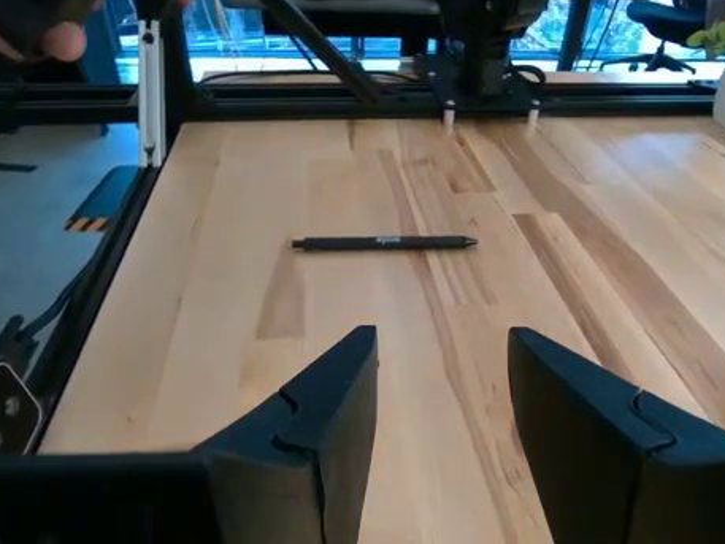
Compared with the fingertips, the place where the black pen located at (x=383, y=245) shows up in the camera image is higher.
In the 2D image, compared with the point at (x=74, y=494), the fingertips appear higher.
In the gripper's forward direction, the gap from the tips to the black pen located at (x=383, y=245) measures 28.7 centimetres.
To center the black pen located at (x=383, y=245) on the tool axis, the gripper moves 2.5 centimetres left and 7.5 centimetres down.
